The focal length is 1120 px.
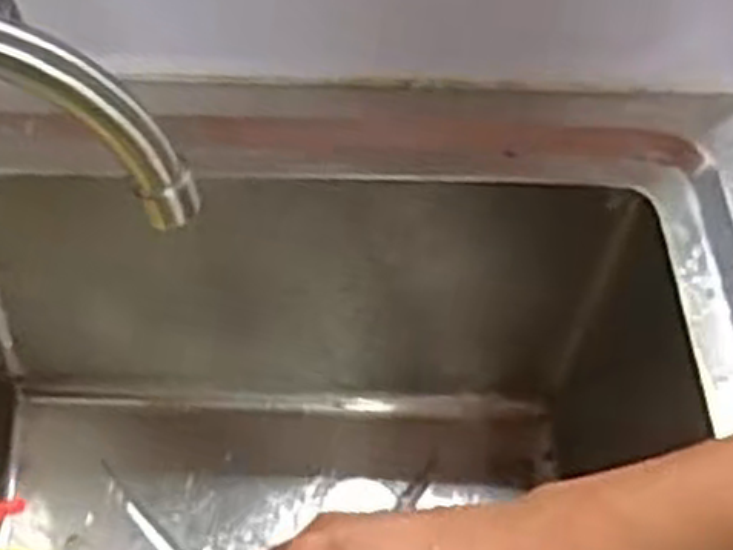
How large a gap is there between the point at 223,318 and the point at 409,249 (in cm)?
15.3

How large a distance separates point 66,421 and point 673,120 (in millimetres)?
509

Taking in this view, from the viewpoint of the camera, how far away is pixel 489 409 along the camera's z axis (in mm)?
919

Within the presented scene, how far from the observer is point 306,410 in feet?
2.981

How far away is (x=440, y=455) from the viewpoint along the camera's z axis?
92.4 cm

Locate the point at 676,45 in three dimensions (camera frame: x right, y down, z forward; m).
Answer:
(0.203, -0.152, 0.777)

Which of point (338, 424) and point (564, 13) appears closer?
point (564, 13)

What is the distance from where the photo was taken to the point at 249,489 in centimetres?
86.3

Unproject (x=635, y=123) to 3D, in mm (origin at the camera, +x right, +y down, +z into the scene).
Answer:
(172, -98, 755)

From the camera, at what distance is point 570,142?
741 mm

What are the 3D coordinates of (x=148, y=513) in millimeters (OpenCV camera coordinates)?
(-166, 182, 843)

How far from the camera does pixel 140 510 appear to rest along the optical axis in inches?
33.14

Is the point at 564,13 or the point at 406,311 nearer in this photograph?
the point at 564,13

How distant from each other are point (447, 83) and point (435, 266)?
0.167 meters

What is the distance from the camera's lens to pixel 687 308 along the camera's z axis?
701mm

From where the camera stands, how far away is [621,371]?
0.850 m

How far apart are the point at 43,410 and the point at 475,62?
0.436 meters

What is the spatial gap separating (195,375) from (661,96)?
16.07 inches

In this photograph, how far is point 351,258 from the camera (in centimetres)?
83.9

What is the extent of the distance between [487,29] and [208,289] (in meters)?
0.274
